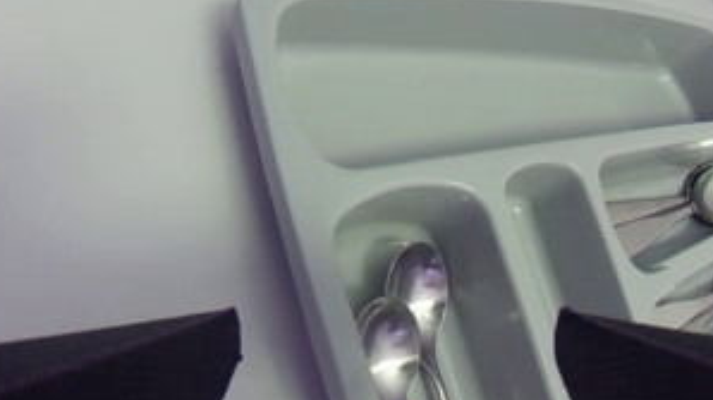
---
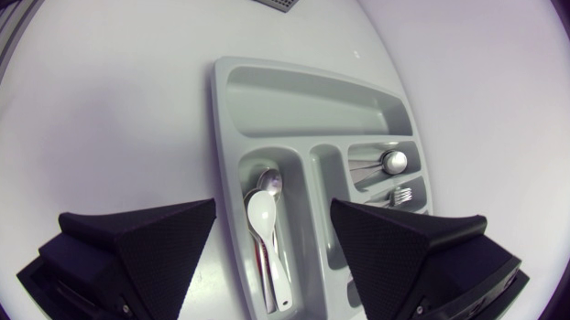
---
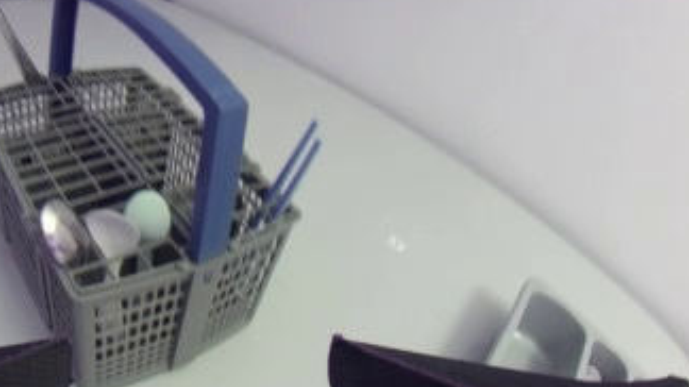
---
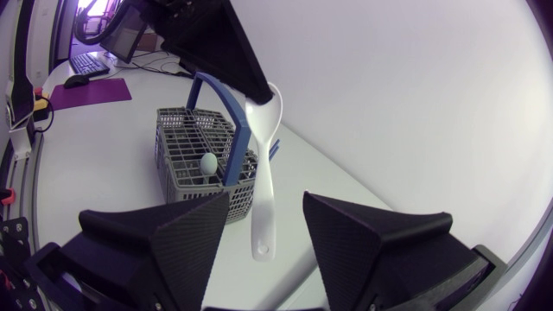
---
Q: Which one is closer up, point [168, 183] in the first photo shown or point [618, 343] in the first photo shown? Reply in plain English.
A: Should be point [618, 343] in the first photo shown.
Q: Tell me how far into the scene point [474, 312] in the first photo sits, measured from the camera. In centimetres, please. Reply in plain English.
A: Depth: 19.1 cm.
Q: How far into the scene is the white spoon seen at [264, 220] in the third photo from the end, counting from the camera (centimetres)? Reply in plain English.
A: 17.6 cm from the camera.
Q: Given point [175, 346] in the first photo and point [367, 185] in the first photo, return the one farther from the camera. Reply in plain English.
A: Point [367, 185] in the first photo is further.
